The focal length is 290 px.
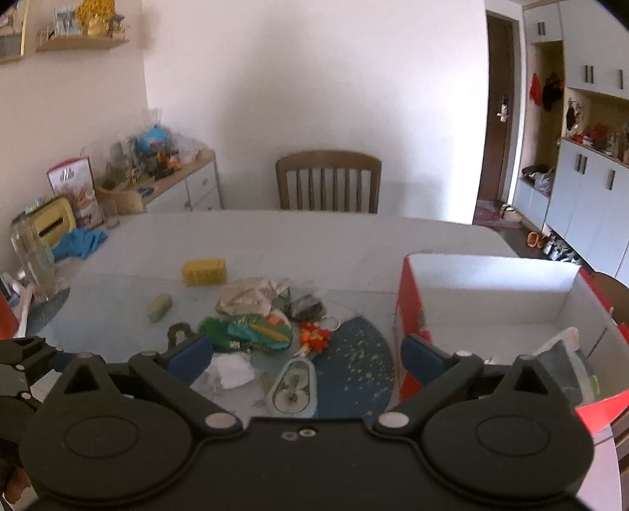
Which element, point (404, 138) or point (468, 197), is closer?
point (404, 138)

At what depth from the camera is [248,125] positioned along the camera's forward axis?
1.208m

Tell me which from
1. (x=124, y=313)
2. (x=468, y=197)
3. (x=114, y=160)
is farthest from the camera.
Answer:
(x=468, y=197)

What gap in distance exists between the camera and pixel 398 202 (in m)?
1.335

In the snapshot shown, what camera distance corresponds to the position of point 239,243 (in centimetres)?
58.5

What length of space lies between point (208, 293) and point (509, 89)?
3.276 meters

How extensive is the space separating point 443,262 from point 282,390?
230 millimetres

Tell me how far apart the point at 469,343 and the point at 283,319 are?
243mm

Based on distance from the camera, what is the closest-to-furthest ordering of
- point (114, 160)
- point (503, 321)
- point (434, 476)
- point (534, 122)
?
point (434, 476), point (503, 321), point (114, 160), point (534, 122)

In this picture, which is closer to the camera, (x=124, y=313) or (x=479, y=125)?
(x=124, y=313)

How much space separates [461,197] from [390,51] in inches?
30.23

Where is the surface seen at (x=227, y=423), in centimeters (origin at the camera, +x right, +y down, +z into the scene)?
(-1.8, 3.3, 5.5)

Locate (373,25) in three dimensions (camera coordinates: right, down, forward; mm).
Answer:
(271, -1018, 887)

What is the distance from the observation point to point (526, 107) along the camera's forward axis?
195.0 cm

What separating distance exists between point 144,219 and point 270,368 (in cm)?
64.5

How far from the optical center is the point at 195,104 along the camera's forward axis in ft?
3.792

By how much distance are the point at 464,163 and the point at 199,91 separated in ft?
4.249

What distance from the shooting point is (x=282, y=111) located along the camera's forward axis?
1159 millimetres

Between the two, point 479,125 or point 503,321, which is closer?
point 503,321

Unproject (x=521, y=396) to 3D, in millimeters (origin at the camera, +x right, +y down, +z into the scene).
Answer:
(55, 33, 55)

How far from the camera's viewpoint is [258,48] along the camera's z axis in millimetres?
995

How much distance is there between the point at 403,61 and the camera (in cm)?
96.2

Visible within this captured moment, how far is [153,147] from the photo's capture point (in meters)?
1.111
